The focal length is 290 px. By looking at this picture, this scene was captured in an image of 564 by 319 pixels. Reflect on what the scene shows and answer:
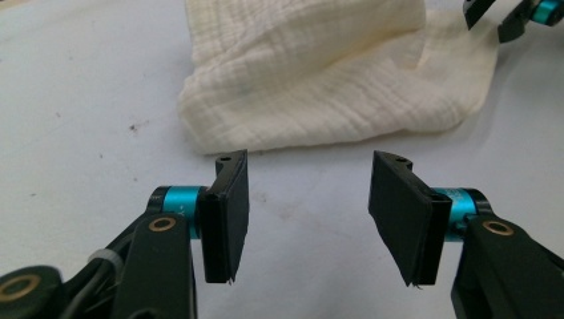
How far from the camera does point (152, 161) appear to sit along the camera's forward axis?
17.7cm

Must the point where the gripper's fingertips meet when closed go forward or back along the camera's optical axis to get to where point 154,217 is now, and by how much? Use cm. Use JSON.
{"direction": "back", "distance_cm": 4.3}

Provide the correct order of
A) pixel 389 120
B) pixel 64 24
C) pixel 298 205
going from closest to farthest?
pixel 298 205, pixel 389 120, pixel 64 24

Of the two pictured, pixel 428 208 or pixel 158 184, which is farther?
pixel 158 184

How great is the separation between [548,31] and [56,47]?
0.47 m

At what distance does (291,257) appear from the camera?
0.468ft

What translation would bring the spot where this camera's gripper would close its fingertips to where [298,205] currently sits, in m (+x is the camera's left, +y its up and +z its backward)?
(0.001, -0.018, -0.047)

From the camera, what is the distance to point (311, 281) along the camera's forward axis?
0.446 ft

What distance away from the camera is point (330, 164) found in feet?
0.59

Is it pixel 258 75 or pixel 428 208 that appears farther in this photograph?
pixel 258 75

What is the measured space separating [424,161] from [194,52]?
17.4 centimetres

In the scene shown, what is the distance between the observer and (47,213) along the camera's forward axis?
15.4 cm

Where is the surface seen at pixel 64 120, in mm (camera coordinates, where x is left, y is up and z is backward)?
(150, 27, -198)

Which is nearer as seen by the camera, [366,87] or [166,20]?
[366,87]

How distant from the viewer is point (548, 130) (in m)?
0.20

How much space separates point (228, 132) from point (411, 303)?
13.2 cm

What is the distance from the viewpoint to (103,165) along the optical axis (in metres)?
0.17

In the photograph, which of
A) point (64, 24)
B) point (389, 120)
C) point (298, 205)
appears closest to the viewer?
point (298, 205)

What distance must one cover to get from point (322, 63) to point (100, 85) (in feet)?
0.56

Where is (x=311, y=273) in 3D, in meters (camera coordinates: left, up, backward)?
(-0.014, -0.054, -0.138)

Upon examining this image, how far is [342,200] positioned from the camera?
0.536 ft

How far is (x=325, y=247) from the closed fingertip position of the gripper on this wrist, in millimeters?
51

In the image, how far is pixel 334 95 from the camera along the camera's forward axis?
7.53 inches

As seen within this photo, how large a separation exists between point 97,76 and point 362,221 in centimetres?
22.6

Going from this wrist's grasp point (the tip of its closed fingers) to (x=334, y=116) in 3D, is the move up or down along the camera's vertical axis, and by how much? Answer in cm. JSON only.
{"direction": "up", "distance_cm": 3.5}

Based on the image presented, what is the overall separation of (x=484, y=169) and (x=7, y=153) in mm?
298

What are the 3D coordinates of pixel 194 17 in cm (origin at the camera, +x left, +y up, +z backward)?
(6.5, 10.6, -21.5)
